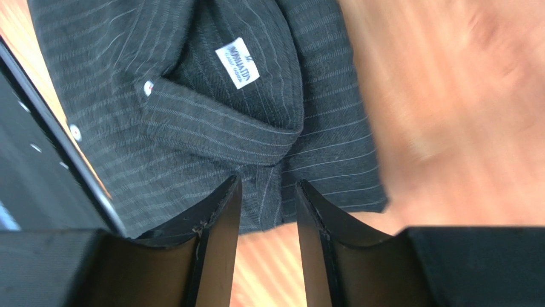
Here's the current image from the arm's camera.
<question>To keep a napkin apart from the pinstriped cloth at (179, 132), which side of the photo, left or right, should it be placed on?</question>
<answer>right</answer>
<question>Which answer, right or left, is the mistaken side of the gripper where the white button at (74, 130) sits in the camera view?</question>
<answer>right</answer>
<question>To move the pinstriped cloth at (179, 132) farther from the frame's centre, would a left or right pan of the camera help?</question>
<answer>right</answer>
